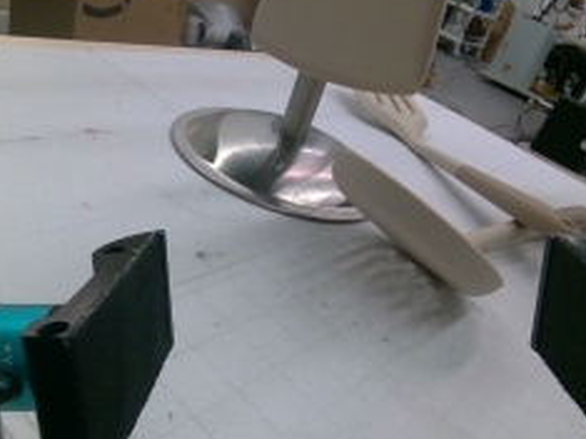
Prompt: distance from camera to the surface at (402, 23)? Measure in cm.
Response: 27.8 cm

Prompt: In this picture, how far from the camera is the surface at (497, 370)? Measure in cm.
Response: 24.3 cm

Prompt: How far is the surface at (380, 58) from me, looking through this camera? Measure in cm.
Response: 28.8 cm

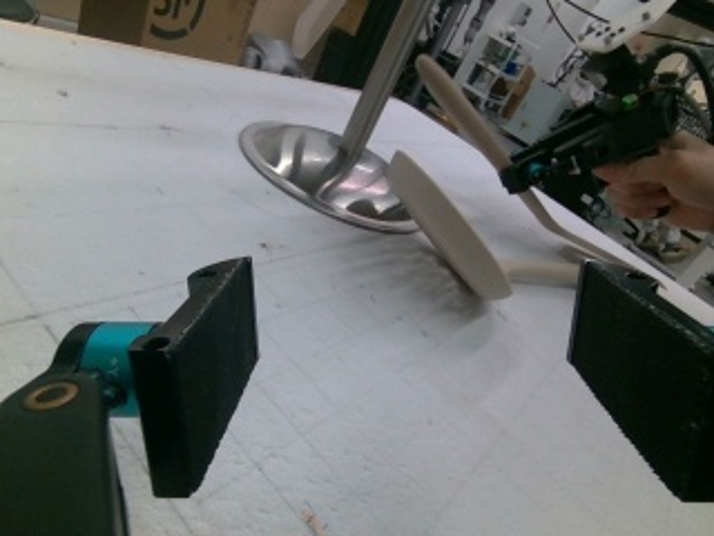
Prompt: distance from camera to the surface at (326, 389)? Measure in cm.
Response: 18.1 cm

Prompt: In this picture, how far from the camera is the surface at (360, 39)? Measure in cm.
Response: 246.8 cm

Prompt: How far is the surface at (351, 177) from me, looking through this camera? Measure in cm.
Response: 34.2 cm

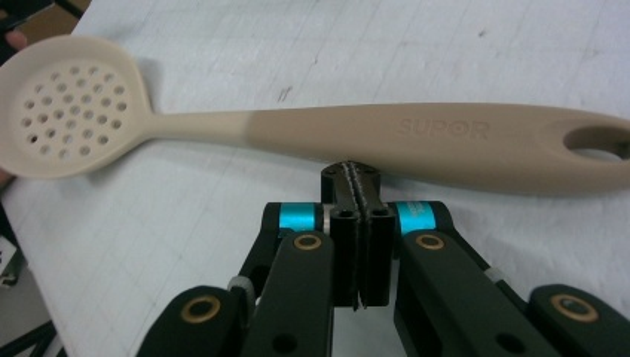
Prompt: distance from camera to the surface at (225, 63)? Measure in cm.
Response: 18.8 cm

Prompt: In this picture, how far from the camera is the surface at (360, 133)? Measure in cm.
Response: 9.4 cm

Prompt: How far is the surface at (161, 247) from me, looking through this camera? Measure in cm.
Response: 15.7 cm

